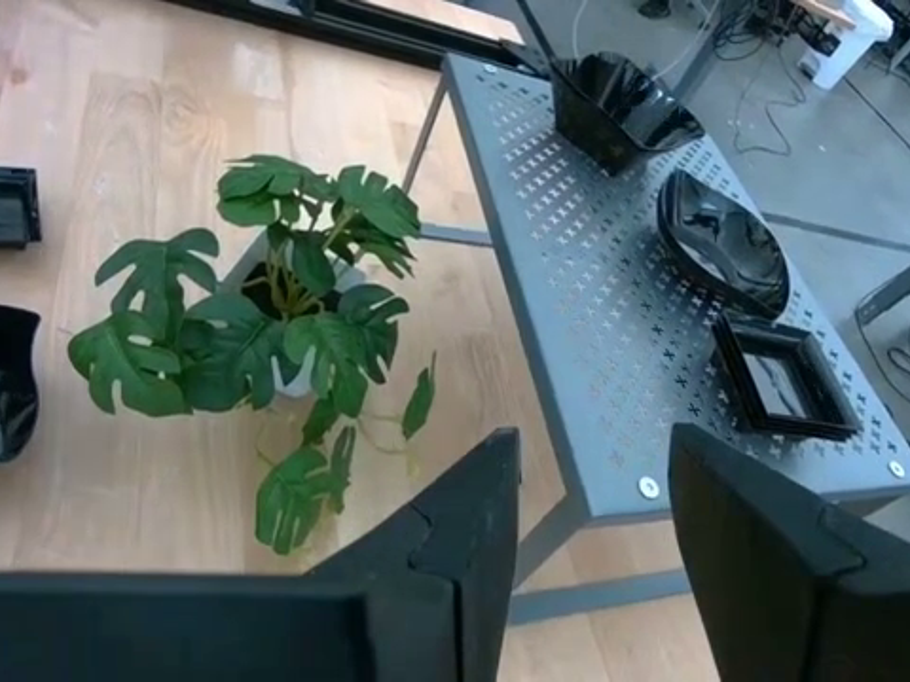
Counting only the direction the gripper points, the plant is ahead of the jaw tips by 0.163 m.
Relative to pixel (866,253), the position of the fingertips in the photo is lower.
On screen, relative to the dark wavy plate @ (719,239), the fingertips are lower.
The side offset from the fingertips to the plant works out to 0.167 m to the left.
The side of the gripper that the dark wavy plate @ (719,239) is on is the right.
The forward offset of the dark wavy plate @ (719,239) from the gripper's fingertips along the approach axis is 0.260 m.
